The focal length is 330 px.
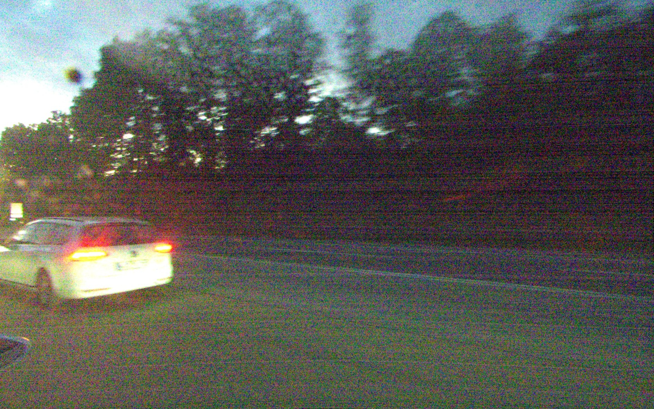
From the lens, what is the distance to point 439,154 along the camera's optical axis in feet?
98.8

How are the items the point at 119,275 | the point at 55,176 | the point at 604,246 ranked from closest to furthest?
the point at 119,275
the point at 604,246
the point at 55,176

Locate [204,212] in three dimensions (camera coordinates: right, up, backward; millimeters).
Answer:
(-12948, -195, -35147)

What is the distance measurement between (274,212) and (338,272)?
22.4m

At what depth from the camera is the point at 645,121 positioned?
2207 centimetres

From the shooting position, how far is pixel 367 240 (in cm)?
1995

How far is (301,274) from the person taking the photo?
8516mm

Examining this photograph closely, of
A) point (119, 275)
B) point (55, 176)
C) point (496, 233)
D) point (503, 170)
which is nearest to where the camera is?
point (119, 275)

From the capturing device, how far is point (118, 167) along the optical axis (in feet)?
213

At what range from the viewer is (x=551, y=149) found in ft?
80.2

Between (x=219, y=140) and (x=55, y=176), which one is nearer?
(x=219, y=140)

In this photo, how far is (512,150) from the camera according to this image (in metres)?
25.7

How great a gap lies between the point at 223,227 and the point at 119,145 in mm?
33604

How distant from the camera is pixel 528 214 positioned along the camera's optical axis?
19762mm

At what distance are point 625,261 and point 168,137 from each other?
45.6 meters

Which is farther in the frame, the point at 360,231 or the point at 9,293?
the point at 360,231

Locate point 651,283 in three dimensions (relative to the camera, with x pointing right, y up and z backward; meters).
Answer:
(7.48, -1.60, -7.72)

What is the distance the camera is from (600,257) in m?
12.6

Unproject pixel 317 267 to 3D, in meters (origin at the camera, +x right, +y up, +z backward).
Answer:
(-0.30, -1.59, -9.83)

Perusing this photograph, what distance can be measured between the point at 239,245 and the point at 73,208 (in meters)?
46.9

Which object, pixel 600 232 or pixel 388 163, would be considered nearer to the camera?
pixel 600 232

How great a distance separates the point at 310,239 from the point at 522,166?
46.8 ft

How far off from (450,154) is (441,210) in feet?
26.0
